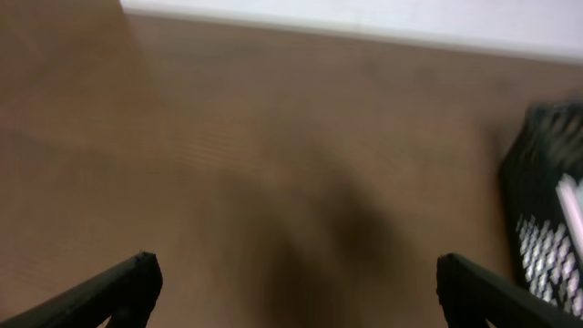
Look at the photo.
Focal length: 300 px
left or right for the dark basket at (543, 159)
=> right
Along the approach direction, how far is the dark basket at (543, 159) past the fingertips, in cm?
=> 16
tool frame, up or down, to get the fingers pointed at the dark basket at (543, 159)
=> down
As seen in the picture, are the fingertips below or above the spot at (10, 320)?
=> above
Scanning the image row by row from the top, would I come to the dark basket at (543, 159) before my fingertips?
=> yes
